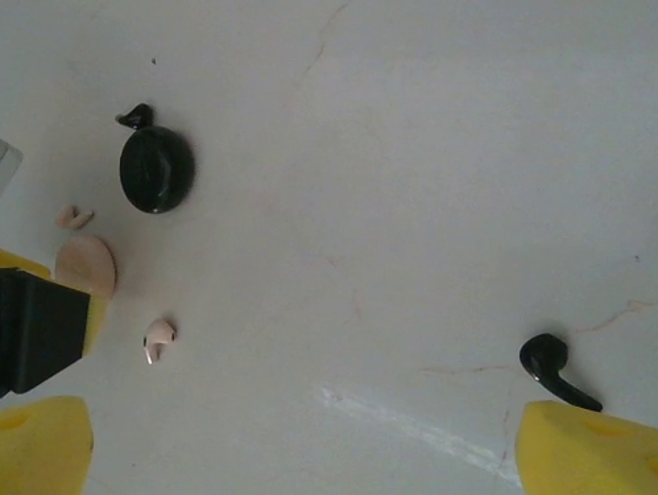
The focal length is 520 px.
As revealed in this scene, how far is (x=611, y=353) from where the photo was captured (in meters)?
0.187

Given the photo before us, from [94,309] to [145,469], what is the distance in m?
0.119

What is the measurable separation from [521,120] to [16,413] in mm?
183

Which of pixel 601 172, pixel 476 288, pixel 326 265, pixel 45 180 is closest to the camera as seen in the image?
pixel 601 172

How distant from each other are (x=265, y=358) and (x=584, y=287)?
154mm

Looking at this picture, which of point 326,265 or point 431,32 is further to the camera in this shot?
point 326,265

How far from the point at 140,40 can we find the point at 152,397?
220 mm

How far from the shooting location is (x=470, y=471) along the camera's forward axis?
21.7 centimetres

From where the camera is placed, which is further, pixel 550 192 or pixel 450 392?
pixel 450 392

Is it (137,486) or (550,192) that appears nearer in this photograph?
(550,192)

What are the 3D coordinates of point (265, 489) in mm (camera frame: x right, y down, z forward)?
(-34, 129, 277)

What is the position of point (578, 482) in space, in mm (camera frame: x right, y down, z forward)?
(36, 34, 78)

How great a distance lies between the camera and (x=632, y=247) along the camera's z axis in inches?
7.13

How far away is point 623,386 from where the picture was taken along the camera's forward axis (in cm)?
18.6

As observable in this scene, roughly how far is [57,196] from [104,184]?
59 millimetres

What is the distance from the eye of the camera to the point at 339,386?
247 millimetres

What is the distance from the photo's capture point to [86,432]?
92 millimetres

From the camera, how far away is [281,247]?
10.17 inches

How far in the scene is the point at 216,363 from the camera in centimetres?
28.9

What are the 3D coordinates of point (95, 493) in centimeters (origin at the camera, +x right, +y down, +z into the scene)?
(-16.8, 17.7, 36.3)

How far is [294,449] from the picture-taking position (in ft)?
0.867

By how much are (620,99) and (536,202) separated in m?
0.043

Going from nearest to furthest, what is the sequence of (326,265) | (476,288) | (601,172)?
(601,172) → (476,288) → (326,265)
